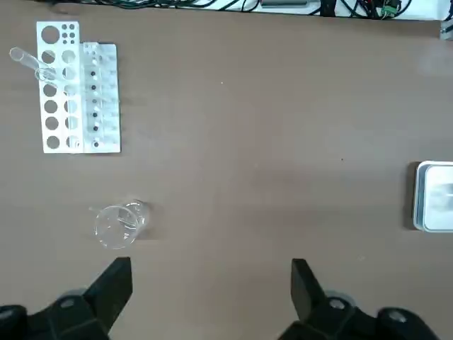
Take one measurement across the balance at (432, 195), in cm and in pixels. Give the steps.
Actual span ≈ 14.9 cm
Edge pixels: (432, 161), (432, 232)
Span in pixels = 232 − 161 = 71 px
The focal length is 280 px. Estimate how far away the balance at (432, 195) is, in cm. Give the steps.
Distance from the camera = focal length × actual span ÷ span in pixels = 280 × 14.9 ÷ 71 = 58.8 cm
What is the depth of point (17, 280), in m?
0.581
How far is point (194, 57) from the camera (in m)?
0.570
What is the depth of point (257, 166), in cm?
58.5
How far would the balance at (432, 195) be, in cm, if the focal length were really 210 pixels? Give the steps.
Distance from the camera = focal length × actual span ÷ span in pixels = 210 × 14.9 ÷ 71 = 44.1 cm
